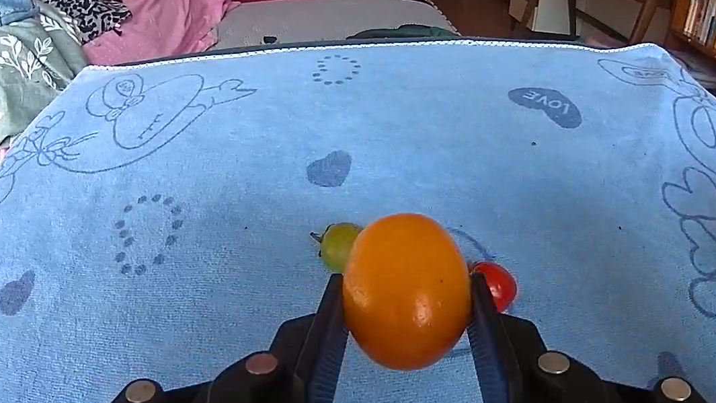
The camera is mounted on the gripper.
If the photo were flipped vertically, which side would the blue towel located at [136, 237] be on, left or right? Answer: left
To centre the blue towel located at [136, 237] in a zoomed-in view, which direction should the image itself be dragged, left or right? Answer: right
